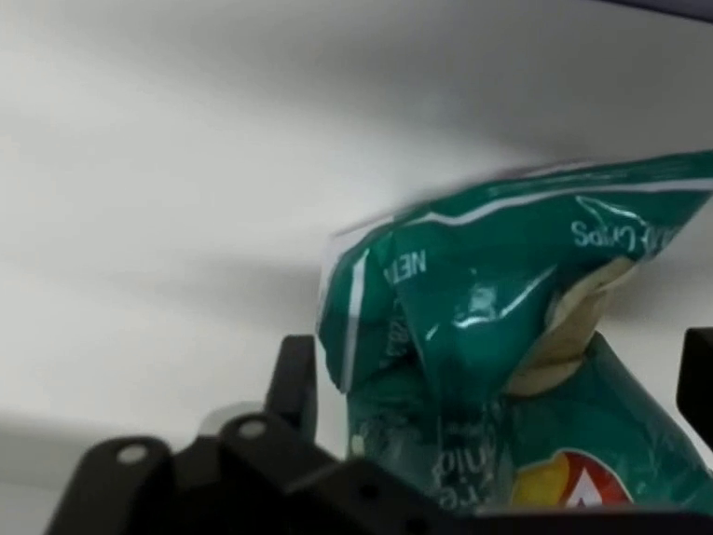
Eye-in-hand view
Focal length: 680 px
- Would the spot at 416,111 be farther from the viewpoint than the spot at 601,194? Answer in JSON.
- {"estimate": true}
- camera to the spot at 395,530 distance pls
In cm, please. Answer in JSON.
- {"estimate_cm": 8.1}
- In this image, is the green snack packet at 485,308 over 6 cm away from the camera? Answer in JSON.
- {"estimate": true}
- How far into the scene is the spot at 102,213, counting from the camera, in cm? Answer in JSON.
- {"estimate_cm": 20.2}
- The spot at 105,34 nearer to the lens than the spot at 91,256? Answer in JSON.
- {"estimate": true}
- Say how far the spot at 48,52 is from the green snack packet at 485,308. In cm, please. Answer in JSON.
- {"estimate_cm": 11.8}
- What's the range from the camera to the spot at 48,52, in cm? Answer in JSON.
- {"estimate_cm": 16.3}
